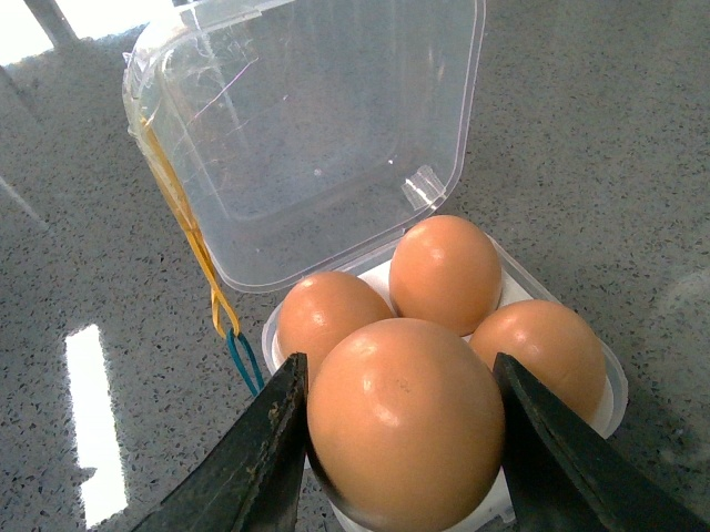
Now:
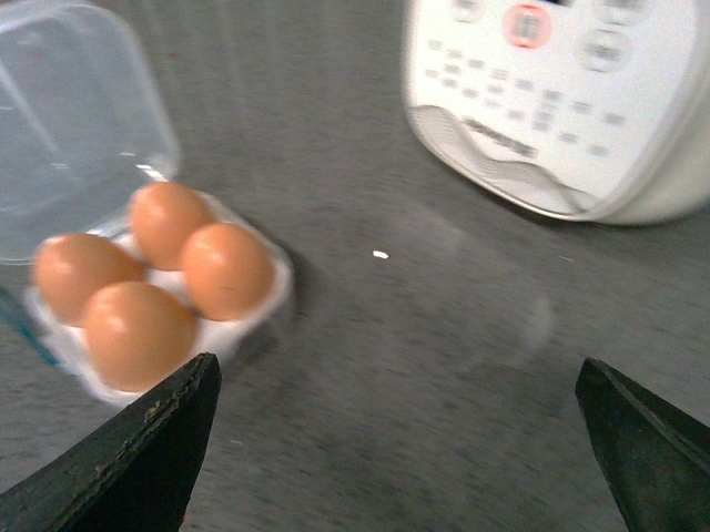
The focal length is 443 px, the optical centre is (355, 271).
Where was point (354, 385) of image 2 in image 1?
out of view
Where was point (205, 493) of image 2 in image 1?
out of view
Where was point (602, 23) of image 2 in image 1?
out of view
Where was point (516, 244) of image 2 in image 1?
out of view
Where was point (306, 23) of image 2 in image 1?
[588, 5]
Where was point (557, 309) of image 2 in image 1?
out of view
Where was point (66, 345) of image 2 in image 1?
hidden
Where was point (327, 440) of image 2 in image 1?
out of view
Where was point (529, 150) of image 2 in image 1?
out of view
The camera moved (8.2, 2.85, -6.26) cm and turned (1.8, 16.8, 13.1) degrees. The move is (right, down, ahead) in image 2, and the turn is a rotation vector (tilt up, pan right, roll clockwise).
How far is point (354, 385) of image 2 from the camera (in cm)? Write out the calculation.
Same point in image 1: out of view, so can't triangulate
Estimated depth ≈ 21.5 cm
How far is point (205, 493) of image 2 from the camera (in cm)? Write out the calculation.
Same point in image 1: out of view, so can't triangulate
Estimated depth ≈ 18.6 cm
